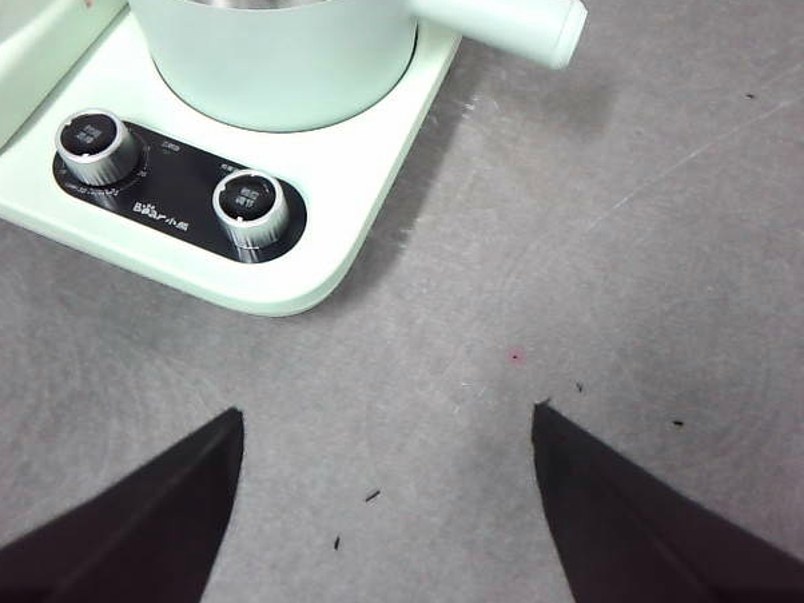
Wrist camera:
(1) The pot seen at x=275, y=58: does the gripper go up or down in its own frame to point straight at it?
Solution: up
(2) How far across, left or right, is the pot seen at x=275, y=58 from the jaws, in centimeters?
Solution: 5.1 cm to the left
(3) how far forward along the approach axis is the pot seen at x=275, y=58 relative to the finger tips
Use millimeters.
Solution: about 189 mm
